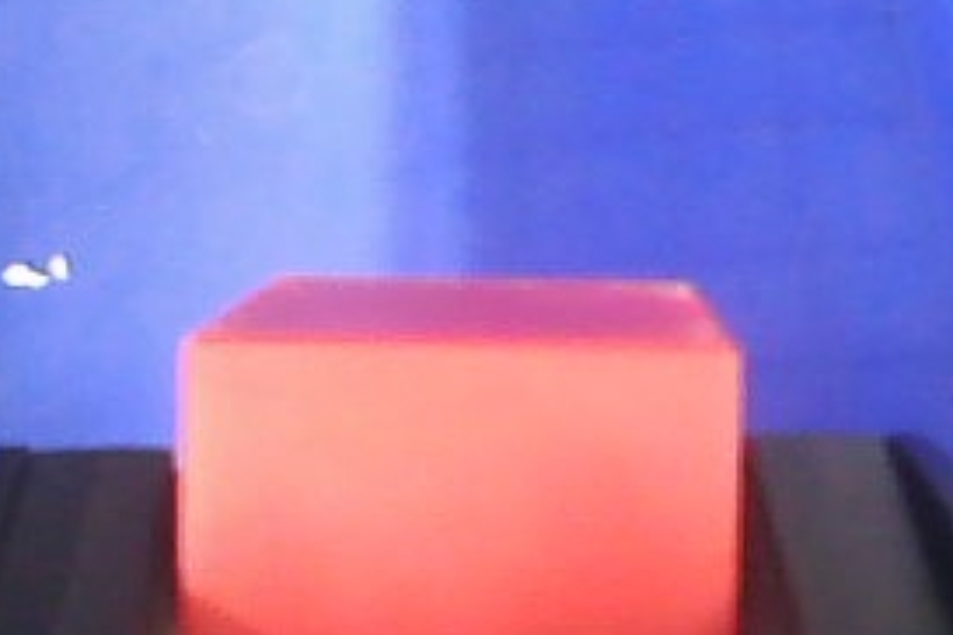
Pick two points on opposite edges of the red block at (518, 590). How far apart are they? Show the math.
Real size ~ 3.3 cm
Edge pixels: (182, 588), (733, 592)
Size in pixels = sqrt((733 - 182)**2 + (592 - 588)**2) = 551 px
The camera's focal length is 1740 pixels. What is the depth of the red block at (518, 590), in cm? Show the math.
Depth = focal length * real size / size in pixels = 1740 * 3.3 / 551 = 10.4 cm
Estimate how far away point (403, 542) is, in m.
0.10
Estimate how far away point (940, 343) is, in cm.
37.2
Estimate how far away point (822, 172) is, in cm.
39.9
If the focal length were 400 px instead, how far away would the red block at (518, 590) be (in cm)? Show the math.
Depth = focal length * real size / size in pixels = 400 * 3.3 / 551 = 2.4 cm
